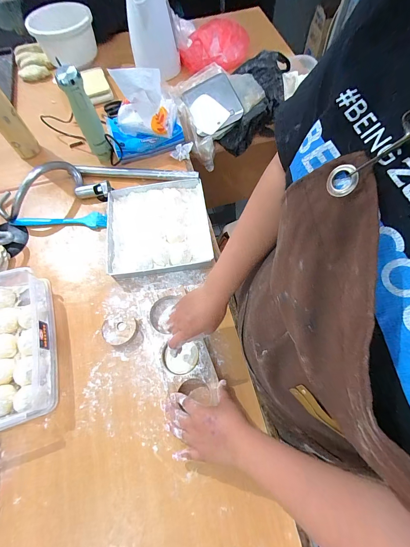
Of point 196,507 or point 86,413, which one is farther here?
point 86,413

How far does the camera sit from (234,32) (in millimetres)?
849

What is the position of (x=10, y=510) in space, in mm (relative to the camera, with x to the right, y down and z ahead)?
(-313, 380, 424)

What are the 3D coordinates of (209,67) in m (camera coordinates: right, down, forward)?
(0.015, -0.610, 0.783)

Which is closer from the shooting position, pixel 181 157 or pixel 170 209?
pixel 170 209

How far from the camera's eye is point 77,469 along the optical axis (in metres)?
0.44

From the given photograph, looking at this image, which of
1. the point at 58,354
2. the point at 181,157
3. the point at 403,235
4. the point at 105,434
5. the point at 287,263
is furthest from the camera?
the point at 181,157

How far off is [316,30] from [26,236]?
7.095 ft

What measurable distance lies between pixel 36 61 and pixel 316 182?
1.17 meters

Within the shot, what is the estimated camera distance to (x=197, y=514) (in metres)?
0.41

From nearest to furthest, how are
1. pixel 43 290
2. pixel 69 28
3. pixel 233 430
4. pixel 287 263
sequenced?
pixel 287 263
pixel 233 430
pixel 43 290
pixel 69 28

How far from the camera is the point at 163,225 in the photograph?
608 millimetres

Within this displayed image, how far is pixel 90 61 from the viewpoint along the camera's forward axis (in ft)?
3.03

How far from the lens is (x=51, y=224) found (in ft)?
2.10

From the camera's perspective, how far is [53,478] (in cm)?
43.9

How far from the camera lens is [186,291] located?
565 mm

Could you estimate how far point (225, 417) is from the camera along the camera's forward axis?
0.38m

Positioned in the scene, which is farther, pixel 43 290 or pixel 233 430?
pixel 43 290

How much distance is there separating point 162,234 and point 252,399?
38.0cm

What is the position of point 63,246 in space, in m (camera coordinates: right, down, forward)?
(-0.335, -0.065, 0.622)

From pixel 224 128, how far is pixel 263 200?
0.42m

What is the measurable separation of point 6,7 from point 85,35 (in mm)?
1446

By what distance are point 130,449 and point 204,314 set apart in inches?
10.48
